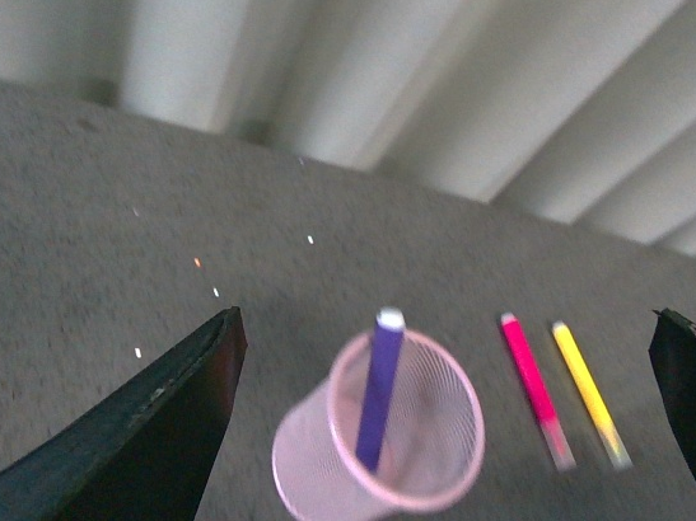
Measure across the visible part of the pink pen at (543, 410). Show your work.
Actual size ≈ 13.6 cm
Endpoints: (505, 314), (567, 469)
Size in pixels = sqrt((567 - 505)^2 + (469 - 314)^2) = 167 px
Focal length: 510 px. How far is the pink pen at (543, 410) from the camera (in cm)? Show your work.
Depth = focal length * actual size / size in pixels = 510 * 13.6 / 167 = 41.5 cm
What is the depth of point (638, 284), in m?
0.636
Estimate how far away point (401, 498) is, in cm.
22.2
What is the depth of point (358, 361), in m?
0.258
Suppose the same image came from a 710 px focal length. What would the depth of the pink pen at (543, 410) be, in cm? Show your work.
Depth = focal length * actual size / size in pixels = 710 * 13.6 / 167 = 57.8 cm
